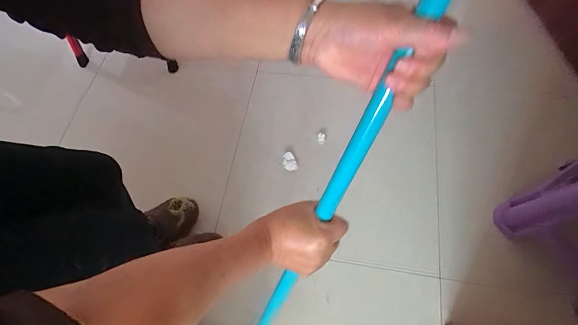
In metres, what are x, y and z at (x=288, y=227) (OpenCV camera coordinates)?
(-0.001, 0.074, 0.349)

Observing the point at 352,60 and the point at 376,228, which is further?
the point at 376,228

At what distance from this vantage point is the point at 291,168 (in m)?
0.911

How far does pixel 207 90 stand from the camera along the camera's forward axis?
1.265 m

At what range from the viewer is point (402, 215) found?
76.7 cm

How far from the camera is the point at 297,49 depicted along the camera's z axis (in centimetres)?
26.7

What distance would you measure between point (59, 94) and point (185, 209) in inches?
27.69

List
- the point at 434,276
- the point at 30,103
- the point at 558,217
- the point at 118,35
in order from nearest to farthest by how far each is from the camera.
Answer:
the point at 118,35 < the point at 558,217 < the point at 434,276 < the point at 30,103

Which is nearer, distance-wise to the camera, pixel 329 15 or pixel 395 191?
pixel 329 15

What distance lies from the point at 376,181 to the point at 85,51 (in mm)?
1080

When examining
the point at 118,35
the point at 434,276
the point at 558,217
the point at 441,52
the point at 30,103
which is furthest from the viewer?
the point at 30,103

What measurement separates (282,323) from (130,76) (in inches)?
42.39

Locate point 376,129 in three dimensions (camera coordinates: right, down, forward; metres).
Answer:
(0.087, -0.033, 0.309)

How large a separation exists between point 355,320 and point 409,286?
15.7cm

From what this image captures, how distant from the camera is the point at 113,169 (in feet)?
1.769

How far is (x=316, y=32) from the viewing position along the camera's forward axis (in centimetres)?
26.2

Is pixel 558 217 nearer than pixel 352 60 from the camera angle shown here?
No

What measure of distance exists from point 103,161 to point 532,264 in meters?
0.959

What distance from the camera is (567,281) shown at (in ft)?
2.245

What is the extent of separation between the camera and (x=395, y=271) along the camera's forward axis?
775 mm

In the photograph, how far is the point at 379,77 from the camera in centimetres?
28.2

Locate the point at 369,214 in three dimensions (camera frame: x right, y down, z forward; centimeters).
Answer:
(20.2, 13.0, 77.9)

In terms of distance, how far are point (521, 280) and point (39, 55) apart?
159.2 centimetres
